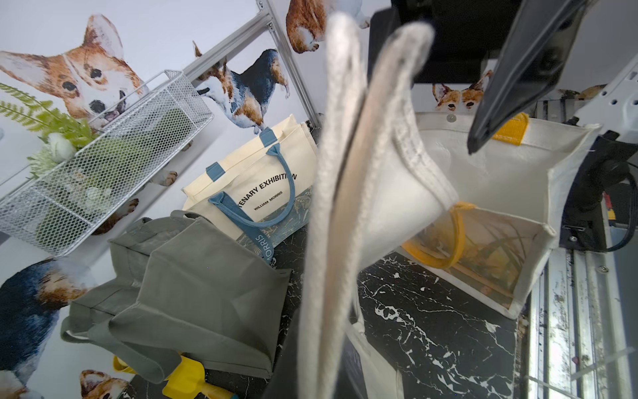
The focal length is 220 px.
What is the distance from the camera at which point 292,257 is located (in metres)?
0.593

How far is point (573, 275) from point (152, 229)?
2.368ft

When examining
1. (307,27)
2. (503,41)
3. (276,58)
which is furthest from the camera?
(276,58)

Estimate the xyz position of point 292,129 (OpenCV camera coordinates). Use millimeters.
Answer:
(-46, -146, 538)

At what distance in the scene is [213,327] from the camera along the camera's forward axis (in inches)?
14.27

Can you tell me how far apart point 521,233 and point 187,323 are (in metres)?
0.424

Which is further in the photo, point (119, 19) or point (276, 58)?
point (276, 58)

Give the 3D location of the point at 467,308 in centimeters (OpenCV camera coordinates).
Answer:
(26.3, 18.0, 37.7)

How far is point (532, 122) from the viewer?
277 mm

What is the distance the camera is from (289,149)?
0.520 metres

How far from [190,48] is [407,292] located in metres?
0.777

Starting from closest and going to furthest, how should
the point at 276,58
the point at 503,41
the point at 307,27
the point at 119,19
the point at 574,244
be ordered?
1. the point at 503,41
2. the point at 574,244
3. the point at 119,19
4. the point at 307,27
5. the point at 276,58

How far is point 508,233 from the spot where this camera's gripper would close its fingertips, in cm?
25.5

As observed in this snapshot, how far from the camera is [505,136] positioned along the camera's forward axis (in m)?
0.302

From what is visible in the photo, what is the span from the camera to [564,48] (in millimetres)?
103

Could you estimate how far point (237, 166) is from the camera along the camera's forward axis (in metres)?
0.592

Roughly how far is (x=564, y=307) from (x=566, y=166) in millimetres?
229

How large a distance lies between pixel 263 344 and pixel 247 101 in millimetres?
671

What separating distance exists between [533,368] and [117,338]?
1.846 ft

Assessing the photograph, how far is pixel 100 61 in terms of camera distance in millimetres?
479

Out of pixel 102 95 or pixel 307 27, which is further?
pixel 307 27

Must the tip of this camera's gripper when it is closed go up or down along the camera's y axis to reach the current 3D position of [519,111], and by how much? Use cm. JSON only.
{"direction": "up", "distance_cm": 9.0}

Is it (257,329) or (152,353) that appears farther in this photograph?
(257,329)

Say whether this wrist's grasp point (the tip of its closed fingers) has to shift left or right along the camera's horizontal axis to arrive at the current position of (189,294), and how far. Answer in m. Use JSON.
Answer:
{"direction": "left", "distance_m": 0.194}

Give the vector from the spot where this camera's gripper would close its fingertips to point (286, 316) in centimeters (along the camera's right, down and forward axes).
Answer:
(-5.8, 20.3, 40.1)

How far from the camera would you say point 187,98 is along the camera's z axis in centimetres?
50.7

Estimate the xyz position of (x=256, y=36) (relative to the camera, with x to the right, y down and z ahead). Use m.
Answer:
(-0.190, -0.506, 0.761)
